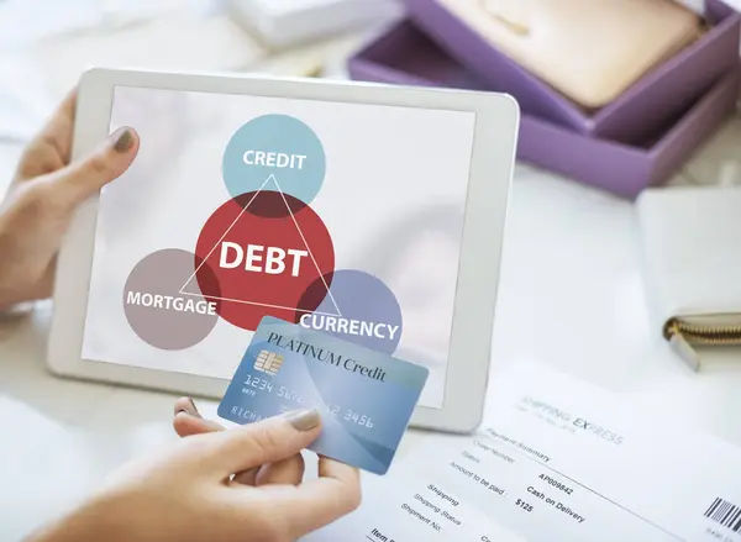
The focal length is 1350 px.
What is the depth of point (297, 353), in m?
0.66
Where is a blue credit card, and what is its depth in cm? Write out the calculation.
Pixel: (327, 385)
Opposite edges: (241, 363), (409, 417)
Size in the image = √((409 − 241)² + (417 − 363)²) = 176 px
Real size ≈ 8.5 cm
Depth = focal length × real size ÷ size in the image = 1350 × 8.5 ÷ 176 = 65.2 cm
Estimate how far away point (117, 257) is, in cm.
71.3
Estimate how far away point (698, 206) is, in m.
0.78
